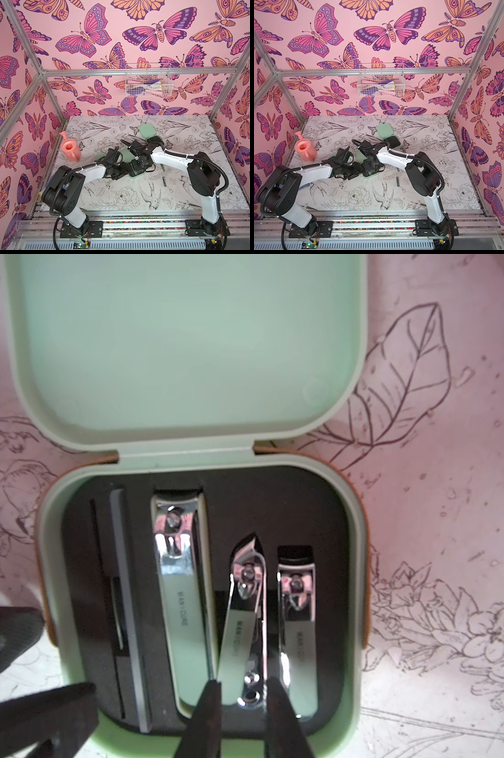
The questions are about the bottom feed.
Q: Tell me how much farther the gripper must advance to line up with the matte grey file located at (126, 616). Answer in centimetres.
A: 2.4 centimetres
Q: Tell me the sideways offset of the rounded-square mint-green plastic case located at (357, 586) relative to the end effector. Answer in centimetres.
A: Right 3.7 centimetres
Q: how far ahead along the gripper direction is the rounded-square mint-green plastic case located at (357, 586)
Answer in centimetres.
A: 1.9 centimetres
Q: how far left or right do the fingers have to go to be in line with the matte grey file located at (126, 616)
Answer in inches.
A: Left 1.7 inches
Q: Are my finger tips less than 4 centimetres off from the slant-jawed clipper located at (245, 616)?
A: Yes
